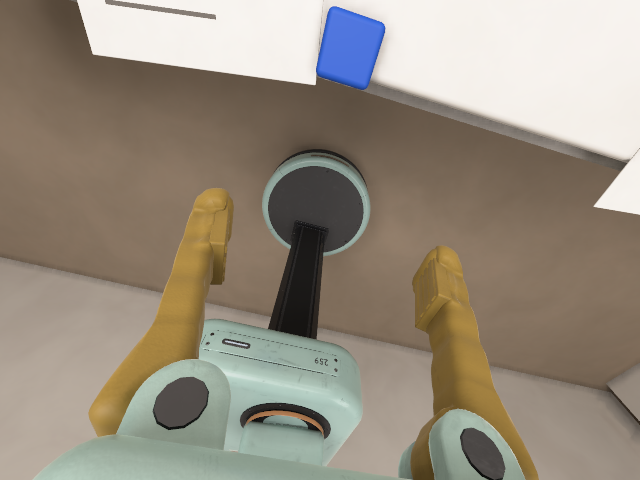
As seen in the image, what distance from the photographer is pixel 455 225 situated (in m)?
1.20

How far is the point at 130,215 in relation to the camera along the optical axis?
1274 mm

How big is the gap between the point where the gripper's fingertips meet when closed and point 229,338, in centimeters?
24.4

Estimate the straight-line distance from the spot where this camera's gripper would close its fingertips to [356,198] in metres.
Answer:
0.83

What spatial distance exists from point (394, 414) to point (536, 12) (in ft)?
5.09

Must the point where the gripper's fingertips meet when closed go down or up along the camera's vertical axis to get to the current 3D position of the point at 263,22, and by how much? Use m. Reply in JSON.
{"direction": "up", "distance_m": 0.231}

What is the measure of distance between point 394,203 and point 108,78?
48.63 inches

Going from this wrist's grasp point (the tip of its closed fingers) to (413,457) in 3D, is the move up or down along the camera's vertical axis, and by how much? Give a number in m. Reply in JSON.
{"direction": "down", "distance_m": 0.055}

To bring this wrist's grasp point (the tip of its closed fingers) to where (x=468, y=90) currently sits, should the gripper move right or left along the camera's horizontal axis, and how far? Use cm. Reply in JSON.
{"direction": "right", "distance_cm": 16.6}

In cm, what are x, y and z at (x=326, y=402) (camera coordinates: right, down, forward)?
(0.7, 18.8, 29.4)

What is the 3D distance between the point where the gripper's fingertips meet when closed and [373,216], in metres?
1.10

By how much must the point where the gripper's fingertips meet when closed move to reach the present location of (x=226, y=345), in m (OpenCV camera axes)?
(-0.117, 0.126, 0.169)

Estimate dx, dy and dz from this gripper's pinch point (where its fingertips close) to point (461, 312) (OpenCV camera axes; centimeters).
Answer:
(4.9, 2.8, -3.7)

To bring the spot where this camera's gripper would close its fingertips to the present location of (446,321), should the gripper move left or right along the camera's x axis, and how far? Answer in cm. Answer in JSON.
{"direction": "right", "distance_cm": 4.3}

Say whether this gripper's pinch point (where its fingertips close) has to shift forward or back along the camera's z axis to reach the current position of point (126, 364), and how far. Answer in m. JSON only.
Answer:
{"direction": "back", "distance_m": 0.082}

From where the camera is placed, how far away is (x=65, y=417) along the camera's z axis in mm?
983

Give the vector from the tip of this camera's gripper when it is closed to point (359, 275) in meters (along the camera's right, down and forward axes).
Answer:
(0.211, 0.194, 1.258)

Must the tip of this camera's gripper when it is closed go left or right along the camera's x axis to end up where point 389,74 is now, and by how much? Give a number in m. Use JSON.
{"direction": "right", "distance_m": 0.074}

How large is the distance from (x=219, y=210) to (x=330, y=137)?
3.289 feet

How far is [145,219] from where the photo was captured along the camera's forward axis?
128.2 centimetres
